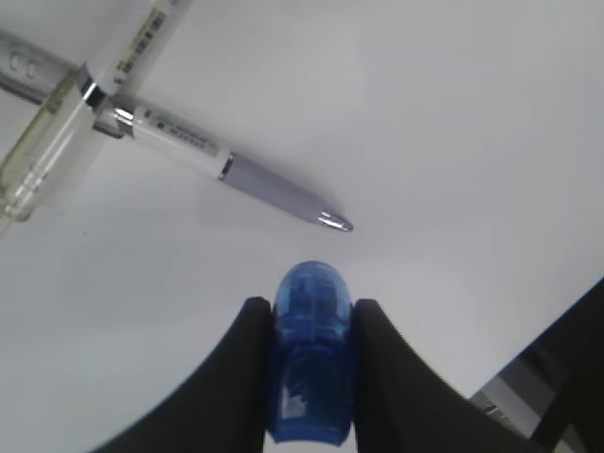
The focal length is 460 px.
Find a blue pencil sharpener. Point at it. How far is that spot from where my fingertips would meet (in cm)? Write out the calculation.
Where the fingertips would meet: at (311, 333), depth ≈ 12.0 cm
Blue pencil sharpener: at (311, 372), depth ≈ 9.4 cm
Ahead = object depth − fingertip depth = 9.4 − 12.0 = -2.6 cm
Right of the fingertips ≈ 0.0 cm
Down from the fingertips ≈ 0.1 cm
Distance = √(ahead² + right² + down²) = √((-2.6)² + 0.0² + 0.1²) = 2.6 cm
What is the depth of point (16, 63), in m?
0.144
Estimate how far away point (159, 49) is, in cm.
15.4
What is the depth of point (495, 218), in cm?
19.5
